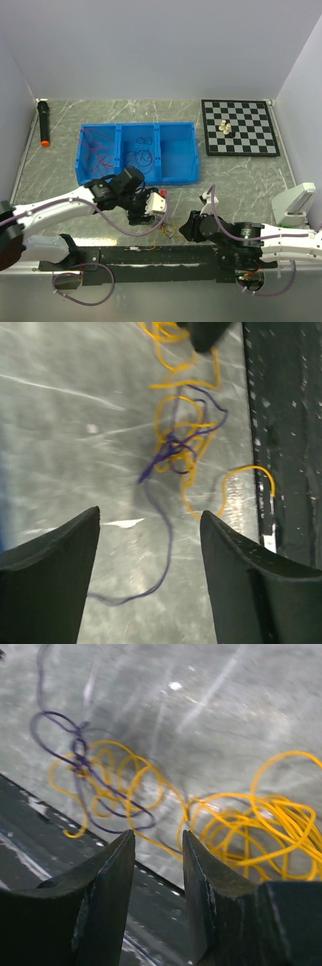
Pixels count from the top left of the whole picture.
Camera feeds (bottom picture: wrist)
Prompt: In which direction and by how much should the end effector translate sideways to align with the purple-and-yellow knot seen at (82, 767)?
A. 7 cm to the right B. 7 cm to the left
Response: B

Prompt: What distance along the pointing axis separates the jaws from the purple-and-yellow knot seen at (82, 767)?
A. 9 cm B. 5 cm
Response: A

